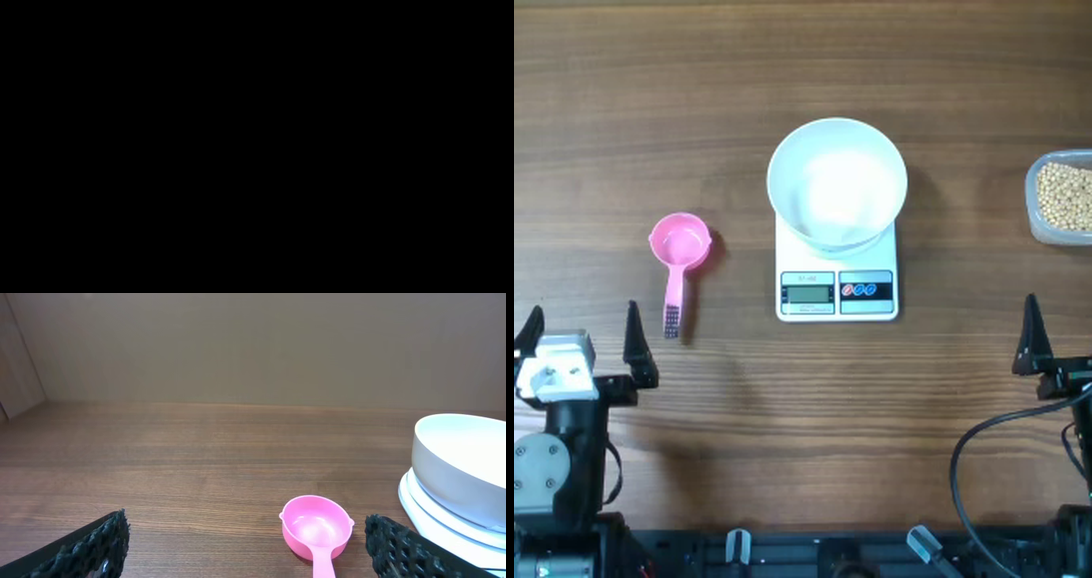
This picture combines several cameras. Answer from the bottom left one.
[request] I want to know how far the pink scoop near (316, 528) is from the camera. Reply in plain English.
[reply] Estimated at 30.0 centimetres.
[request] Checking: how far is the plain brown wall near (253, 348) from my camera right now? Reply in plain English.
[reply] It's about 55.6 centimetres away.
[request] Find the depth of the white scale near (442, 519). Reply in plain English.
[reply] Depth: 27.6 centimetres.
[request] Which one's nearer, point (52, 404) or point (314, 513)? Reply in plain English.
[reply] Point (314, 513) is closer to the camera.
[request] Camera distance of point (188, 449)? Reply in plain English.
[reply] 44.6 centimetres.
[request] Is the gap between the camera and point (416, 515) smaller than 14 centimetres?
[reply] No
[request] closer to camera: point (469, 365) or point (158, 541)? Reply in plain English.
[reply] Point (158, 541) is closer.
